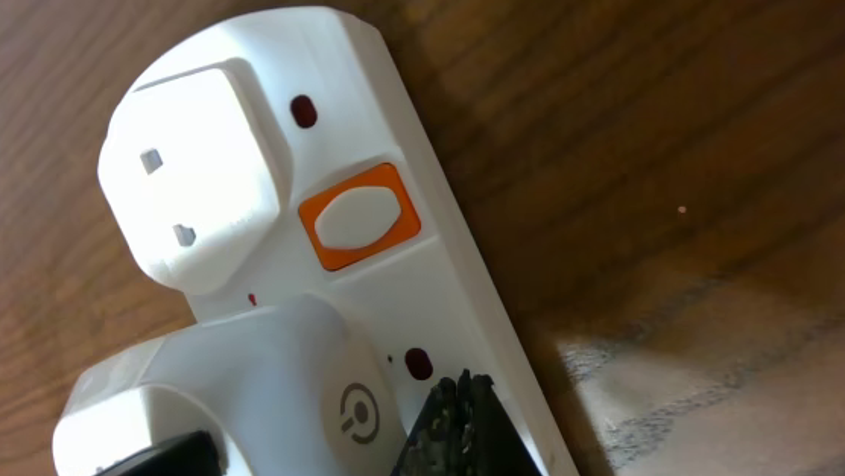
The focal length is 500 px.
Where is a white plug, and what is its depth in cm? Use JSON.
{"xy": [183, 168], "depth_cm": 10.7}
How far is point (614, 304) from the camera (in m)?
0.110
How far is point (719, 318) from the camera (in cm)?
10.3
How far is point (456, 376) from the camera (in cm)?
9.9
